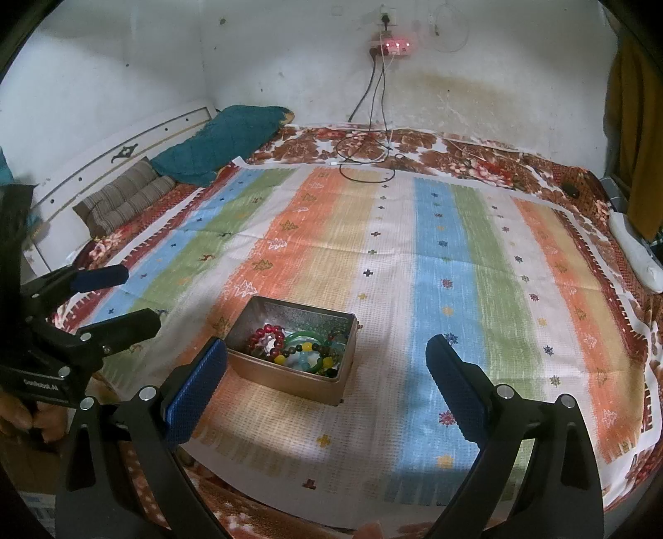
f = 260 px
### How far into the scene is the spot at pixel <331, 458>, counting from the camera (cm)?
That's 21.4cm.

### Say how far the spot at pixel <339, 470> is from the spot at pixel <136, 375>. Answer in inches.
Estimated: 12.3in.

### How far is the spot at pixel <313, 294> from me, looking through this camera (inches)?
Maybe 16.0in.

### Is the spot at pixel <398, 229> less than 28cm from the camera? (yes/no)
no

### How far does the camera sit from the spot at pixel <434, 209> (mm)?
584mm from the camera.

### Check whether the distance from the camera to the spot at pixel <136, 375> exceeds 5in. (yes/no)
yes

